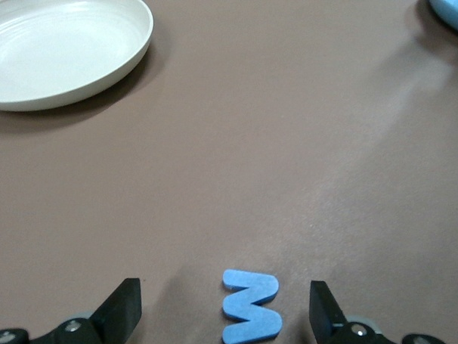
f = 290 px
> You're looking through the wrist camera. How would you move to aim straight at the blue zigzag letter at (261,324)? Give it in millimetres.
Right: 19 mm; down: 8 mm.
